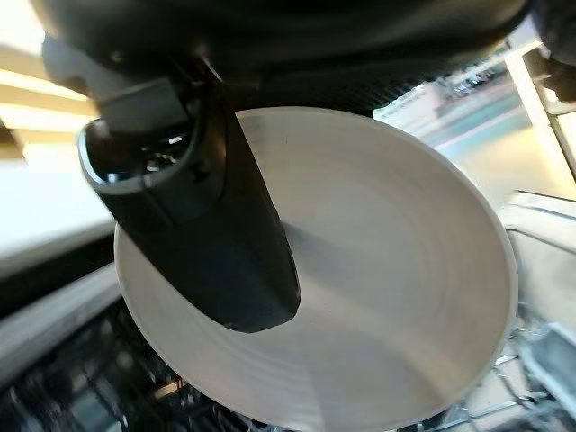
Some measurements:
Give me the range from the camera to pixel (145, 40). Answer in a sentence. The camera is 42 millimeters from pixel (145, 40).
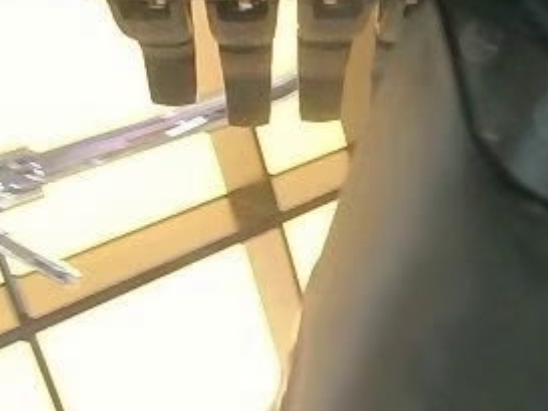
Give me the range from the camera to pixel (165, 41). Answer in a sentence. The camera is 132 millimeters from pixel (165, 41).
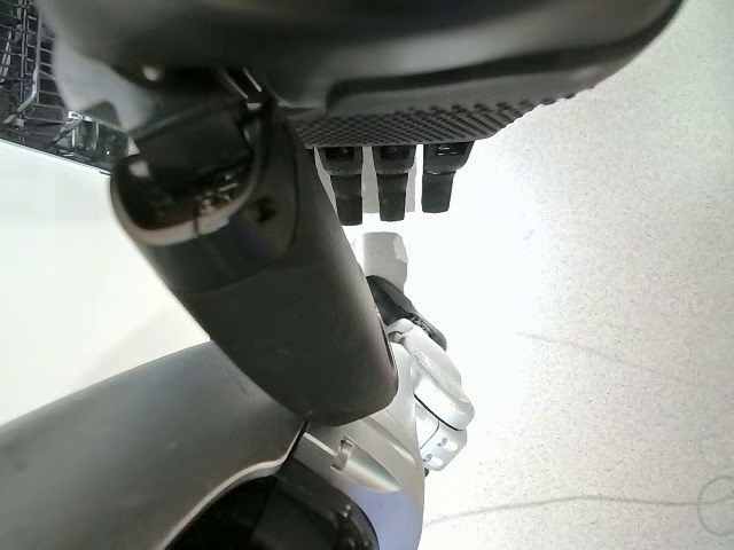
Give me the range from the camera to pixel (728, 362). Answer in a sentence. The camera is 537 millimeters from pixel (728, 362).
